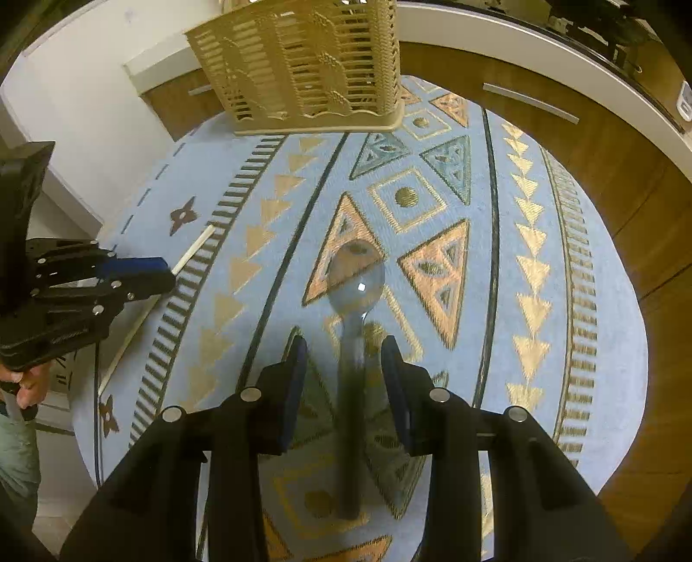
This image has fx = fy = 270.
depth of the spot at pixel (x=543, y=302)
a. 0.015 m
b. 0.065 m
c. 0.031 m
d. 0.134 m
d.

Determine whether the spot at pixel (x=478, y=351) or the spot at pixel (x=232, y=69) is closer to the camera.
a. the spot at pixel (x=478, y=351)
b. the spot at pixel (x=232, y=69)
a.

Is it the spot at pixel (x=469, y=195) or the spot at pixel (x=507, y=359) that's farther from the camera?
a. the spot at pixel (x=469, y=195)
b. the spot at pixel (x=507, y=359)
a.

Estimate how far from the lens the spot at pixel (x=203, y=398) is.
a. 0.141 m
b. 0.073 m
a.

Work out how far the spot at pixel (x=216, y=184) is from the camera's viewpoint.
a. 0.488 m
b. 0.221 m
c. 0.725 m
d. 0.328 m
b.

